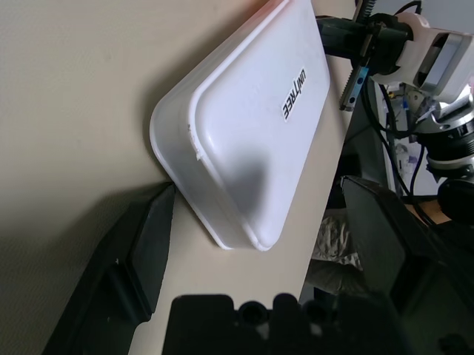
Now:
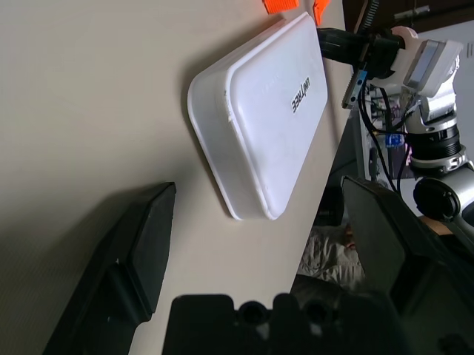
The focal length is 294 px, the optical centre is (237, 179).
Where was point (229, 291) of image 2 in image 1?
hidden
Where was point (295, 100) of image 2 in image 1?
[286, 104]
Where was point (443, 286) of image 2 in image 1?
on the gripper
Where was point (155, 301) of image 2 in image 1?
on the gripper
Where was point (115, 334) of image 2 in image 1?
on the gripper
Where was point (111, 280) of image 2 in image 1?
on the gripper
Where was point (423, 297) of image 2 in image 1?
on the gripper
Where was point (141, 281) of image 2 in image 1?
on the gripper
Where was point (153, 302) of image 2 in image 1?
on the gripper
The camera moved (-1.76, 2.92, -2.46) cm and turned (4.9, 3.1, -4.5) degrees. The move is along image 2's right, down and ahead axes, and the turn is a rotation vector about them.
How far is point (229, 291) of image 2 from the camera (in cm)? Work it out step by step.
Same point in image 1: hidden, so can't triangulate
Depth: about 19.8 cm
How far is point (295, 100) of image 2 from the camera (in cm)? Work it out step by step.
Same point in image 1: (286, 104)
Lens distortion: small
Corrected for the turn = (286, 104) rotated by (-4.9, -3.1, 4.5) degrees = (274, 134)
Disparity in y = 134 - 100 = 34 px
Pixels from centre = 134 - 179 = -45 px
Depth = (focal length * move down - pixels from centre * move ahead) / disparity = (294 * 2.92 - (-45) * (-2.46)) / 34 = (858.48 - 110.7) / 34 = 747.78 / 34 = 22.0 cm
